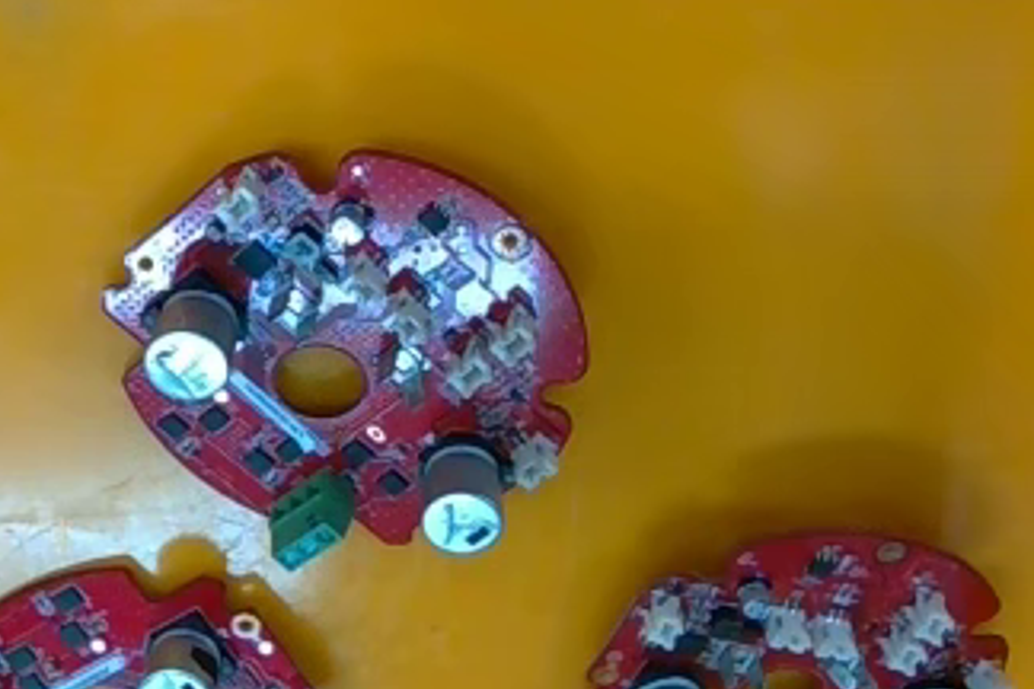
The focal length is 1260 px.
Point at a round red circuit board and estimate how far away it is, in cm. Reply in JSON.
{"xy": [866, 620], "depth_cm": 27.1}
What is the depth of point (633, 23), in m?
0.232
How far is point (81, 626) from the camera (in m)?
0.278
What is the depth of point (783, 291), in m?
0.255
